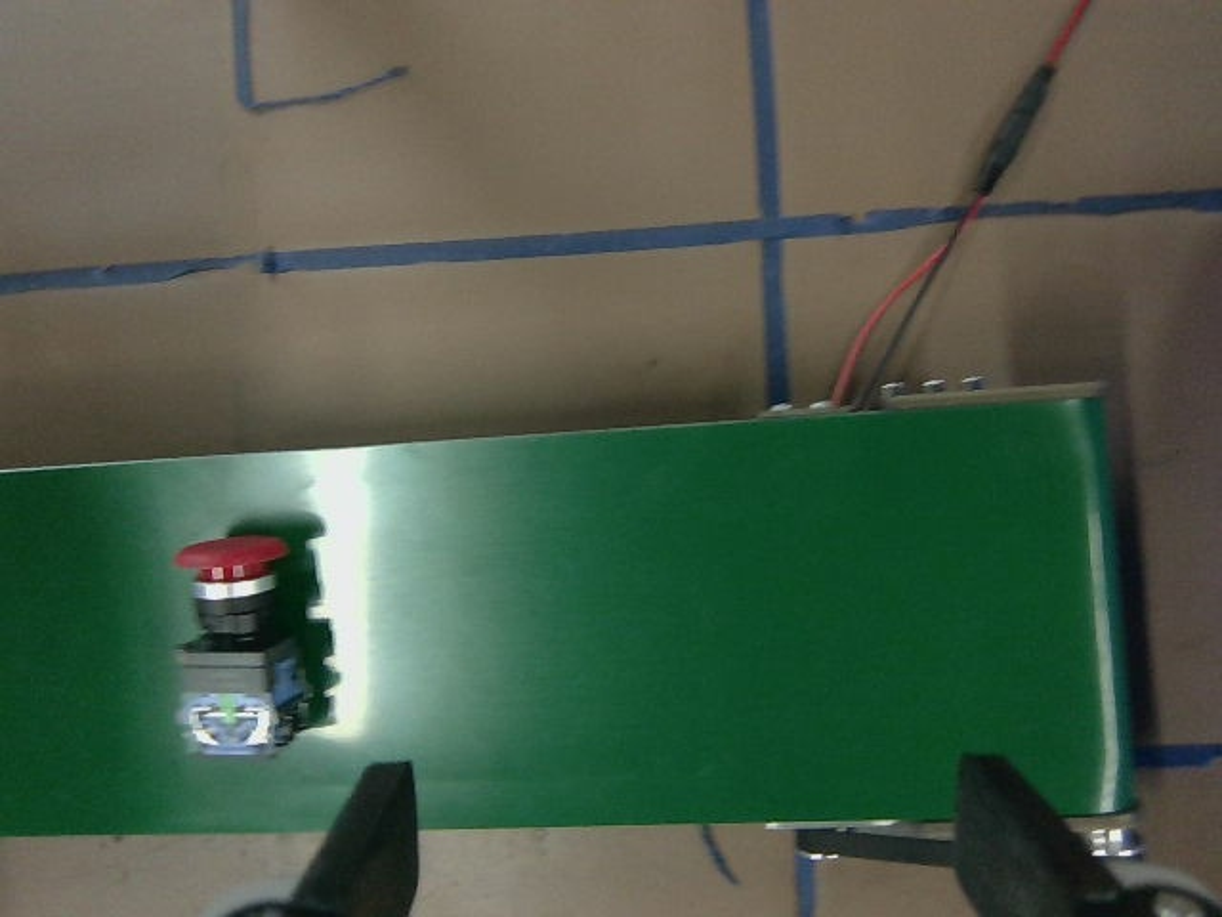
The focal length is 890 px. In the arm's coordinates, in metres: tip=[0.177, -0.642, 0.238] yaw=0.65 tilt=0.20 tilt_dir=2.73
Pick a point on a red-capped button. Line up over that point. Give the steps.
Red-capped button: at (235, 558)
Spot straight below the gripper: (694, 639)
Error right in the picture ~ -0.170 m
Error up in the picture ~ 0.035 m
Picture right, in the arm's axes = (cos(yaw), sin(yaw)) = (cos(0.65), sin(0.65)) = (0.796, 0.605)
Picture up, in the arm's axes = (-sin(yaw), cos(yaw)) = (-0.605, 0.796)
Move = error right * picture right + error up * picture up = -0.170 * (0.796, 0.605) + 0.035 * (-0.605, 0.796) = (-0.156, -0.075) m
Goal = tip + move = (0.177, -0.642) + (-0.156, -0.075) = (0.021, -0.717) m
Distance to move = sqrt((-0.156)**2 + (-0.075)**2) = 0.173 m
Lined up before moving (within 0.02 m)? 0.173 >= 0.02, so no
